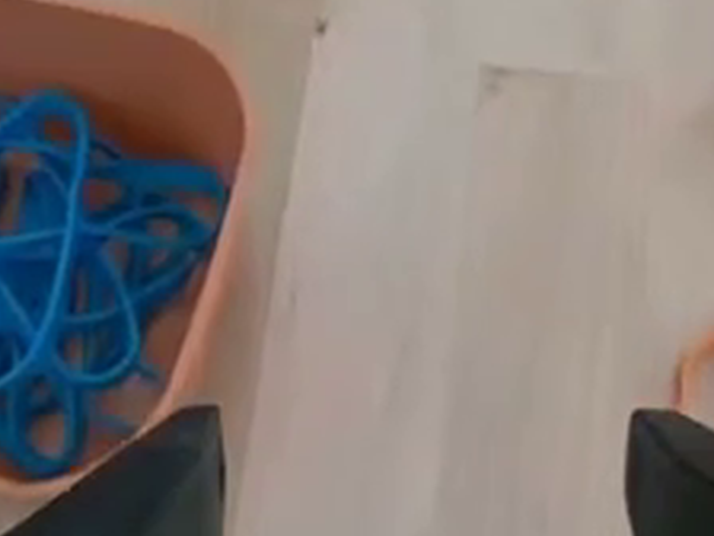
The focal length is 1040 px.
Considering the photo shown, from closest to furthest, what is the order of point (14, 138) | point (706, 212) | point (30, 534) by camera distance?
point (30, 534), point (14, 138), point (706, 212)

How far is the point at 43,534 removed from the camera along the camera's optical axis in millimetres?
74

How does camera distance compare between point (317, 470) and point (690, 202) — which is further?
point (690, 202)

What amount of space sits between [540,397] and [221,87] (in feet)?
0.350

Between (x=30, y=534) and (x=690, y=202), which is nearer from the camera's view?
(x=30, y=534)

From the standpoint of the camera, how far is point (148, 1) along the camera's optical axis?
0.294 metres

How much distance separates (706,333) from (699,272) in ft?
0.053

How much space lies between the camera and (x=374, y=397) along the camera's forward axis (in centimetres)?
25.3

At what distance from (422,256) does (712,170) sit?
3.21 inches

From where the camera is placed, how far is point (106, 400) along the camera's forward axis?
0.237 metres

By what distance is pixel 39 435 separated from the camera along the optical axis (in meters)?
0.238

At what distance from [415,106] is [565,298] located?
66 mm

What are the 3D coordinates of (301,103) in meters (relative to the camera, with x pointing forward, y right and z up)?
(0.282, -0.016, 0.045)

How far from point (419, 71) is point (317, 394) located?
95 mm

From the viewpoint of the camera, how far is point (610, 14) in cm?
29.5

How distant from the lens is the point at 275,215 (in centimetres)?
27.0

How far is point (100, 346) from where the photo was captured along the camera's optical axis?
229mm

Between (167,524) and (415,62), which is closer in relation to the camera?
(167,524)

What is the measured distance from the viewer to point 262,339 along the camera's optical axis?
25.8 centimetres

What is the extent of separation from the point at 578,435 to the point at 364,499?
5.4 cm

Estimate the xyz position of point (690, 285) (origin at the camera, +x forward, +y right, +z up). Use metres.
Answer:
(0.265, 0.084, -0.005)

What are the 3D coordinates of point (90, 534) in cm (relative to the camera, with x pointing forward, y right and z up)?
(7.4, -1.9, -1.9)

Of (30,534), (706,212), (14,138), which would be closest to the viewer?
(30,534)
